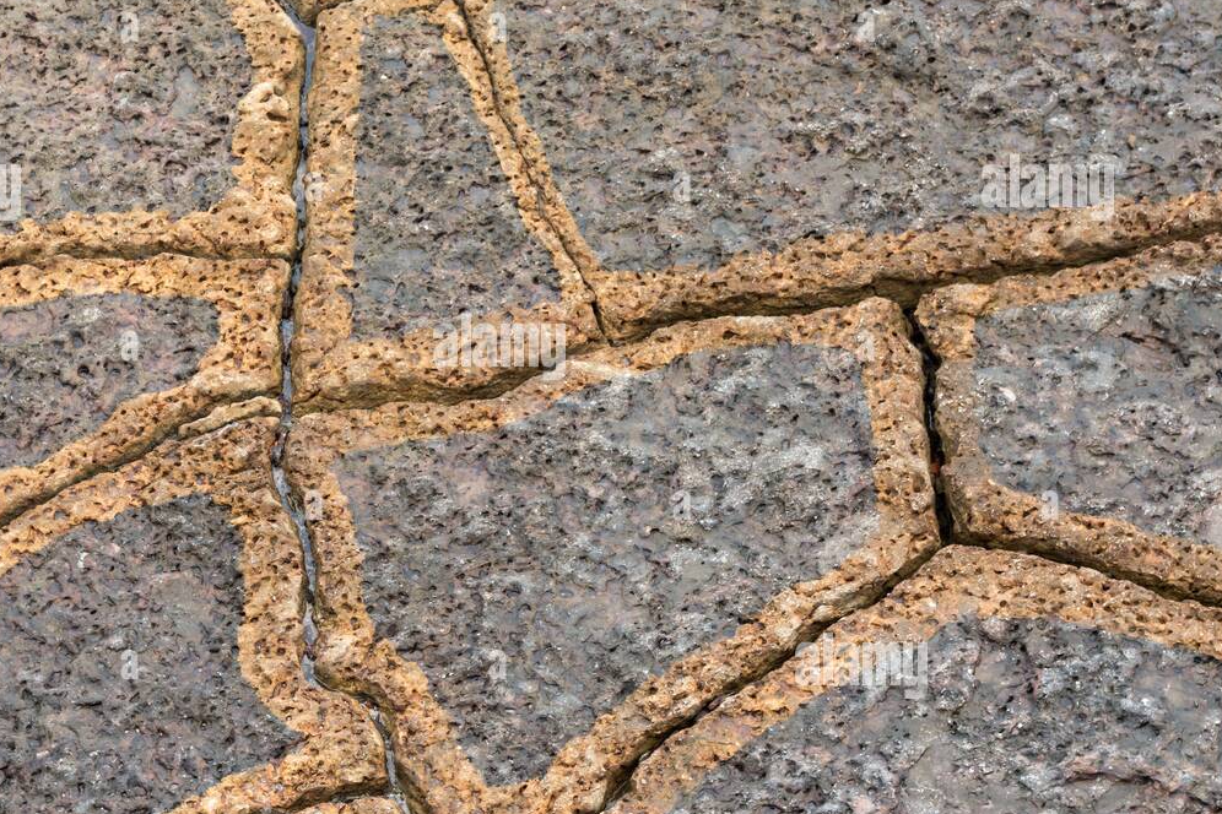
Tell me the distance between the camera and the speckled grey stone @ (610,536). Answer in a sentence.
It's about 1.39 m away.

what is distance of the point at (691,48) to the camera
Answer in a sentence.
The point at (691,48) sits about 1.48 m away.

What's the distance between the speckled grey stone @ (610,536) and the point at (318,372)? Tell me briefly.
Straight line: 0.20 m.

